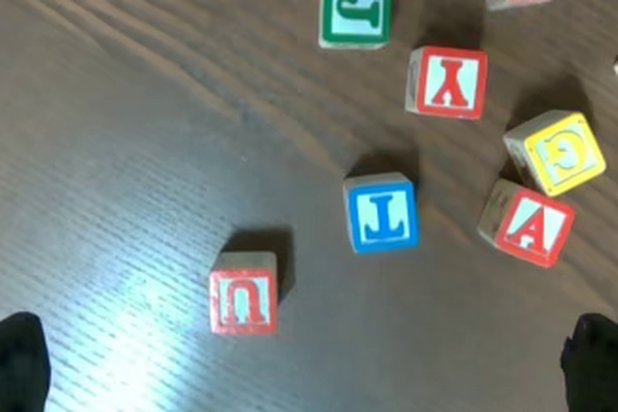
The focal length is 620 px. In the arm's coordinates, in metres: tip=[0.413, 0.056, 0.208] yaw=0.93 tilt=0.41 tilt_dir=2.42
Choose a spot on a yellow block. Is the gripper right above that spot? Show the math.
Yellow block: pixel (560, 147)
Spot straight below the gripper: (285, 179)
Error right in the image ≈ 0.124 m
Error up in the image ≈ 0.019 m
Image right, in the arm's axes = (cos(yaw), sin(yaw)) = (cos(0.93), sin(0.93)) = (0.598, 0.802)
Image up, in the arm's axes = (-sin(yaw), cos(yaw)) = (-0.802, 0.598)
Move = error right · image right + error up · image up = 0.124 · (0.598, 0.802) + 0.019 · (-0.802, 0.598) = (0.059, 0.111) m
Goal = tip + move = (0.413, 0.056) + (0.059, 0.111) = (0.472, 0.167) m
Length of the move = √(0.059² + 0.111²) = 0.126 m
Lined up (within 0.02 m)? 0.126 ≥ 0.02, so no
